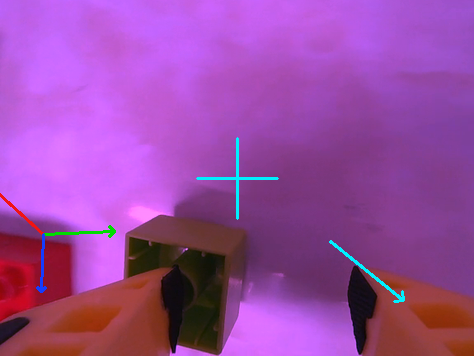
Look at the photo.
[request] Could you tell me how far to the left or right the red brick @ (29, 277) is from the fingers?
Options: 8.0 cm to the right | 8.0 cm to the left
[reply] 8.0 cm to the left
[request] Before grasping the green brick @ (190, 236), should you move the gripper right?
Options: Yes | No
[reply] No
